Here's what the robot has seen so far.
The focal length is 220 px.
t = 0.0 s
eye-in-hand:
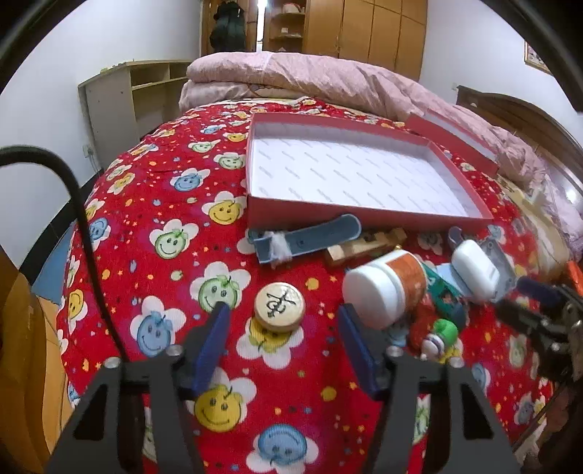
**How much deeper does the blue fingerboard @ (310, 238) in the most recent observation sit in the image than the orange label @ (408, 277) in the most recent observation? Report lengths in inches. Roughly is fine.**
My estimate is 2 inches.

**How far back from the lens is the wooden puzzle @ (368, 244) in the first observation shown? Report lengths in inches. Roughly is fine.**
Estimated at 6 inches.

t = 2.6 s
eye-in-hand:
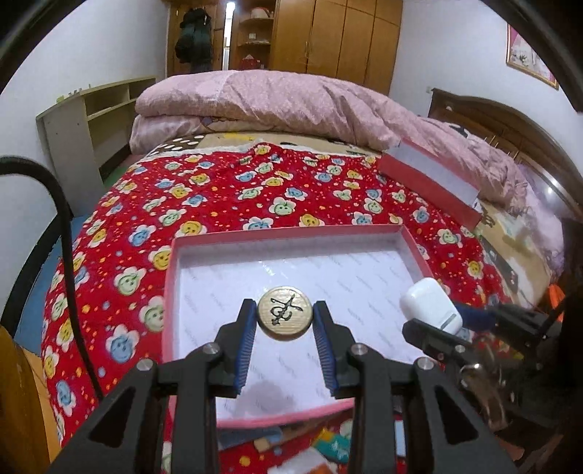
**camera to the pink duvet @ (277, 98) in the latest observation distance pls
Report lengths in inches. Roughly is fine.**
The camera is 24 inches from the pink duvet @ (277, 98) in the latest observation.

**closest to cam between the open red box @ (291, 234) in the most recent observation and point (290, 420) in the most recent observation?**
Point (290, 420) in the most recent observation, I think.

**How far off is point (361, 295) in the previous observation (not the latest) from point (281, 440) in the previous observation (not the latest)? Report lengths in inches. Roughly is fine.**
Somewhere around 4 inches.

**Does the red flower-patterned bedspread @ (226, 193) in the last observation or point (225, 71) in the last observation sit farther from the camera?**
Point (225, 71) in the last observation, it's more distant.

